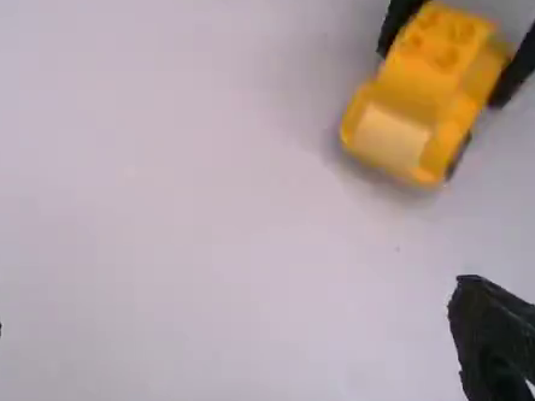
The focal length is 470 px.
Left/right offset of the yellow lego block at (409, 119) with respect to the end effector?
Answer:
The side-to-side move that centers the gripper on the yellow lego block at (409, 119) is 0.085 metres to the right.
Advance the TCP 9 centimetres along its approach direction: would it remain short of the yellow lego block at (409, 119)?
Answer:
Yes.
